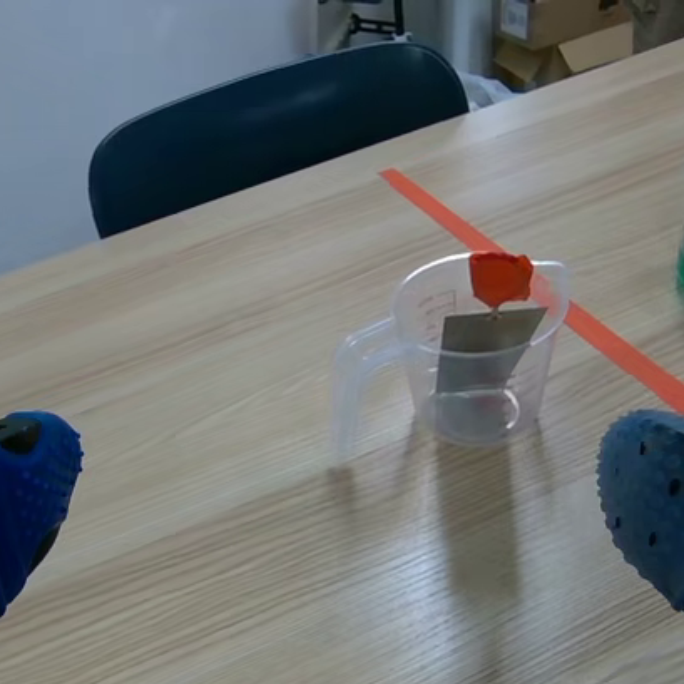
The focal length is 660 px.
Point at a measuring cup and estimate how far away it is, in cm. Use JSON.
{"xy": [495, 405], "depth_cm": 35.4}
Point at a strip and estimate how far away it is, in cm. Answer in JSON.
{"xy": [581, 321], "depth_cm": 45.2}
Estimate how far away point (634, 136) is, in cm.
62.6
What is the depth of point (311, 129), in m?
0.729
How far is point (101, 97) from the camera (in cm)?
111.9
